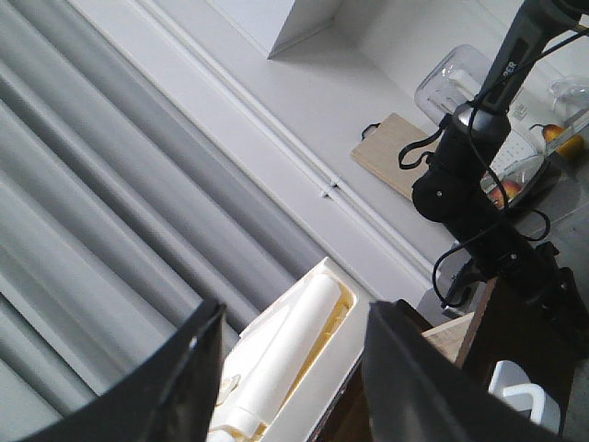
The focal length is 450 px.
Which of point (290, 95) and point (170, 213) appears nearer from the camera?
point (170, 213)

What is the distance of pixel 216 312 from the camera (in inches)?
3.92

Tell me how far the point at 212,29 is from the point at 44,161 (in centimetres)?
59.9

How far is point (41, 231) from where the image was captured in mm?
848

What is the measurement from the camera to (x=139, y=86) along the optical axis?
1.128 meters

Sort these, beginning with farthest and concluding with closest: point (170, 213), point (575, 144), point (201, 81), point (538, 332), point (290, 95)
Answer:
point (290, 95)
point (201, 81)
point (170, 213)
point (575, 144)
point (538, 332)

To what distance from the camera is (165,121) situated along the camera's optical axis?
3.670ft

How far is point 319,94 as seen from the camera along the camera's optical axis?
1.333 metres

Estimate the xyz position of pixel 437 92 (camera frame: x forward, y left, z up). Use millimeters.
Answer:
(1086, -340, 262)

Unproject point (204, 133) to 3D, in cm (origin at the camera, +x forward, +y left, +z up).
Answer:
(115.4, 22.9, 17.5)

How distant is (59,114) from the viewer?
101.0 centimetres

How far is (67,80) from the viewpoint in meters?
1.037

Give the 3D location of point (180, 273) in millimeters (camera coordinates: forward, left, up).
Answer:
(959, 241, -148)

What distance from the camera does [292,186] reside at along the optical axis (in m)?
1.200

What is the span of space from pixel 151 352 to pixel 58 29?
0.798 m

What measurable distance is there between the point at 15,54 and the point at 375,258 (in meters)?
0.975

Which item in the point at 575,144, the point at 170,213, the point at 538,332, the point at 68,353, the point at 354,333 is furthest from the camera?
the point at 170,213

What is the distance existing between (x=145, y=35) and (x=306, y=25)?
43.8 cm

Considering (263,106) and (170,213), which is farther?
(263,106)

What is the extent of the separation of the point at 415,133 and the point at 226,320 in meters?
0.790

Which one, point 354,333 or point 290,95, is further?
point 290,95

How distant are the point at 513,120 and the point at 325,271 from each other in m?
0.728

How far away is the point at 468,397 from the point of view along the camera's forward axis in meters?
0.073
